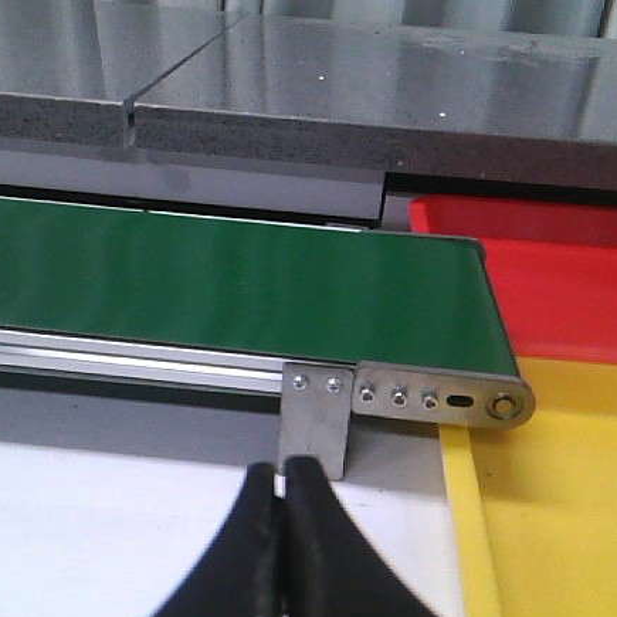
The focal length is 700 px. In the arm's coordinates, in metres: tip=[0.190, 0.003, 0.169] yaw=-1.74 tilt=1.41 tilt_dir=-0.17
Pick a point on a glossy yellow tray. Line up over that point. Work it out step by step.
Glossy yellow tray: pixel (595, 539)
Spot straight below the gripper: below the image
Offset right in the image ~ 0.145 m
Offset up in the image ~ 0.150 m
Image right, in the arm's axes = (cos(yaw), sin(yaw)) = (cos(-1.74), sin(-1.74)) = (-0.168, -0.986)
Image up, in the arm's axes = (-sin(yaw), cos(yaw)) = (0.986, -0.168)
Move = offset right * image right + offset up * image up = 0.145 * (-0.168, -0.986) + 0.150 * (0.986, -0.168) = (0.124, -0.168) m
New position = tip + move = (0.190, 0.003) + (0.124, -0.168) = (0.314, -0.165) m
Length of the move = sqrt(0.124**2 + (-0.168)**2) = 0.209 m
Lined up to begin with (within 0.02 m)? 0.209 >= 0.02, so no
